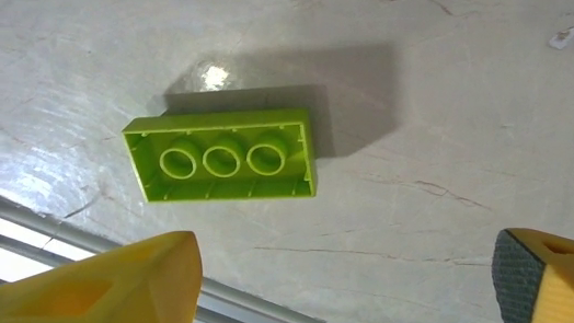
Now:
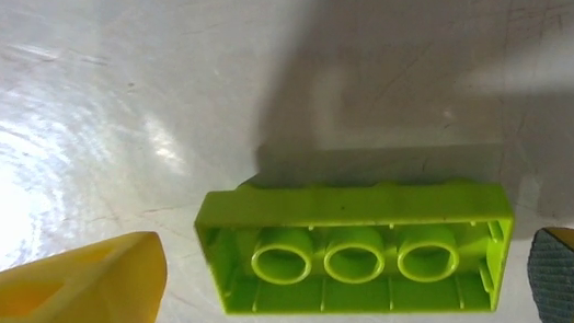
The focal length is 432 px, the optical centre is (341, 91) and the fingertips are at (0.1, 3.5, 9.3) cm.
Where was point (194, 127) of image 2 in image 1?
[126, 77]
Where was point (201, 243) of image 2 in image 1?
[129, 149]
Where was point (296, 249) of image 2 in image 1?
[185, 151]
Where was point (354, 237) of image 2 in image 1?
[219, 142]
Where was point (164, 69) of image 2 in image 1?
[107, 42]
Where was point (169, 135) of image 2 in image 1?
[112, 83]
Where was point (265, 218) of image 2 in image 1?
[162, 127]
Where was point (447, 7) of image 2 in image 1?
out of view
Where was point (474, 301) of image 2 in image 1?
[301, 189]
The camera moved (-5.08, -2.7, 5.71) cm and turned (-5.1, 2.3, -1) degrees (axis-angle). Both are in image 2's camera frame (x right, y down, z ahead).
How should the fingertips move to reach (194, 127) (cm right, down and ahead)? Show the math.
Same point in image 1: (126, 77)
Lens distortion: small
Corrected for the turn = (126, 77) rotated by (5.1, -2.3, 1) degrees = (103, 34)
Parallax in y = 34 - 127 = -93 px
Pixels from centre = 34 - 91 = -57 px
Depth = (focal length * move down - pixels from centre * move ahead) / parallax = (432 * (-2.7) - (-57) * 5.71) / (-93) = (-1166.4 - (-325.47)) / (-93) = -840.93 / (-93) = 9.0 cm
Right of the camera = (x - centre x) * depth / focal length = (194 - 341) * 9.0 / 432 = -3.1 cm
Down from the camera = (y - centre y) * depth / focal length = (127 - 91) * 9.0 / 432 = 0.8 cm
Offset = (right, down, depth) - fingertips = (-3.1, 0.8, 9.0) - (0.1, 3.5, 9.3) = (-3.2, -2.7, -0.3) cm
Would closing now pinch that exact spot? no
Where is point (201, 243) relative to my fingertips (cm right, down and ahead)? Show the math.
Same point in image 1: (129, 149)
Lens distortion: small
Corrected for the turn = (129, 149) rotated by (5.1, -2.3, 1) degrees = (108, 107)
Parallax in y = 107 - 243 = -136 px
Pixels from centre = 107 - 91 = 16 px
Depth = (focal length * move down - pixels from centre * move ahead) / parallax = (432 * (-2.7) - 16 * 5.71) / (-136) = (-1166.4 - 91.36) / (-136) = -1257.76 / (-136) = 9.2 cm
Right of the camera = (x - centre x) * depth / focal length = (201 - 341) * 9.2 / 432 = -3.0 cm
Down from the camera = (y - centre y) * depth / focal length = (243 - 91) * 9.2 / 432 = 3.2 cm
Offset = (right, down, depth) - fingertips = (-3.0, 3.2, 9.2) - (0.1, 3.5, 9.3) = (-3.1, -0.3, -0.1) cm
Would closing now pinch that exact spot? maybe
